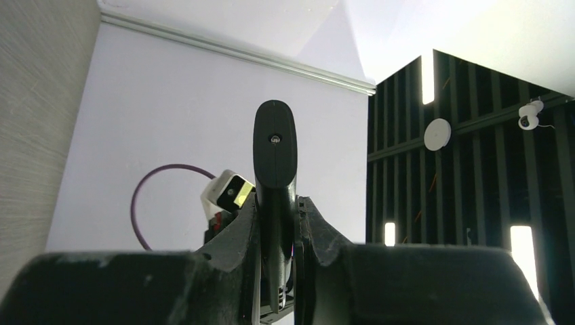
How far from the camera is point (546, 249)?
139.7cm

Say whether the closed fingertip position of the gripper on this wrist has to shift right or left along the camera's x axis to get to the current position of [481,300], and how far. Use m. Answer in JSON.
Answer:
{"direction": "right", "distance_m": 0.023}

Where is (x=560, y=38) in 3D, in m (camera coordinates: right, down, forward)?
(0.785, -0.360, 0.836)

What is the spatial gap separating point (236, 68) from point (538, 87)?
159.1cm

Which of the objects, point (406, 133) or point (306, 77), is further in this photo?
point (406, 133)

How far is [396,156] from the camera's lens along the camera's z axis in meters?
2.490

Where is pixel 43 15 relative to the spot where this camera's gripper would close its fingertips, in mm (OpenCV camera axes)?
(-427, -278, 362)

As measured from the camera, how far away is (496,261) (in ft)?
0.110

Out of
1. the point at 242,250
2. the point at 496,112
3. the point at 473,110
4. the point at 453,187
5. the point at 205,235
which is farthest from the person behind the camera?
the point at 453,187

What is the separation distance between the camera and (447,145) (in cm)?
201.4

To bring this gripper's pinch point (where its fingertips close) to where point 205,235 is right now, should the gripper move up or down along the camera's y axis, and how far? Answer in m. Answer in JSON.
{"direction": "down", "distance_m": 0.053}

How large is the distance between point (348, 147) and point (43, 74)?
0.881 m

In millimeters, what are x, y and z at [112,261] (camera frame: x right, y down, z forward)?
(-20, 11, 33)

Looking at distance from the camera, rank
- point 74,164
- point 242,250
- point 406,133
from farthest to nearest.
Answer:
point 406,133 > point 74,164 > point 242,250

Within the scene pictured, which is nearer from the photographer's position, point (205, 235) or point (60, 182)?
point (205, 235)

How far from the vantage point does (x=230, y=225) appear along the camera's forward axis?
0.321 ft

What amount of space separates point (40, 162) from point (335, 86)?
0.911m

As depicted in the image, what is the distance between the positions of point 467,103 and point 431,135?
0.300 metres

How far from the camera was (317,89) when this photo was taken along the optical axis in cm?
108.1

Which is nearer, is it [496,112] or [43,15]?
[43,15]

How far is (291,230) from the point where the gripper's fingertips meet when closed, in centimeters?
4.0

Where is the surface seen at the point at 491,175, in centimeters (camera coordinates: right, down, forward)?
(121.6, 7.5, 173.2)

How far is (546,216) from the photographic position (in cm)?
142.8

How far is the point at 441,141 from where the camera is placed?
2.003m

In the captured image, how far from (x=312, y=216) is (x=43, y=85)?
2.189ft

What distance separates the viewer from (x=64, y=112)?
0.661 m

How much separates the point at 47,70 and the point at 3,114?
0.504 feet
